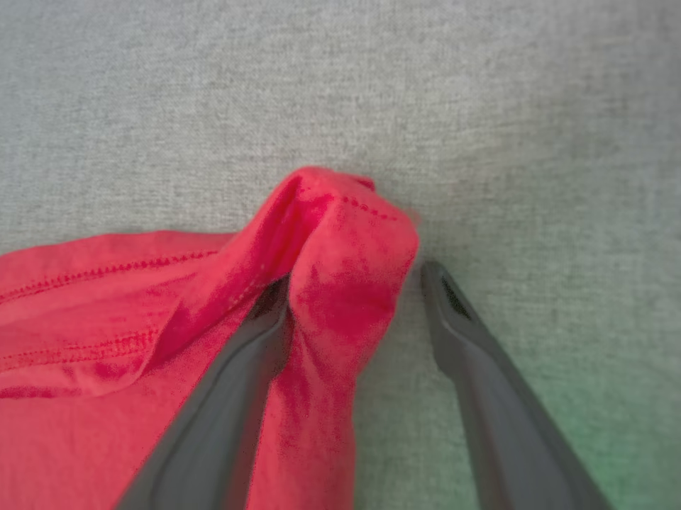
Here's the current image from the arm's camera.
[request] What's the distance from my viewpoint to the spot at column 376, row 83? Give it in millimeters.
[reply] 106 mm
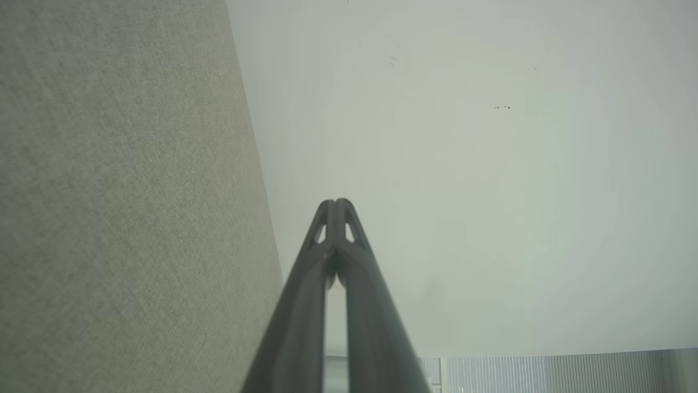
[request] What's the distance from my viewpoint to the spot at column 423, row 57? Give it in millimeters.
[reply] 541 mm
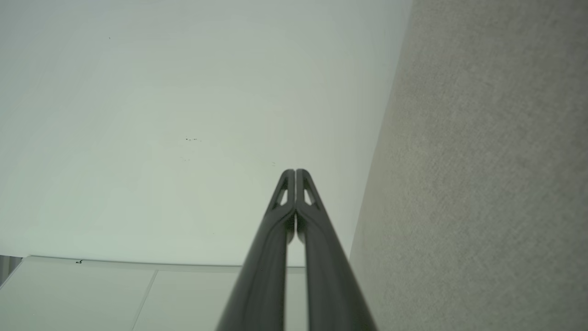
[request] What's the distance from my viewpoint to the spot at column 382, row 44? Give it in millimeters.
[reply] 512 mm
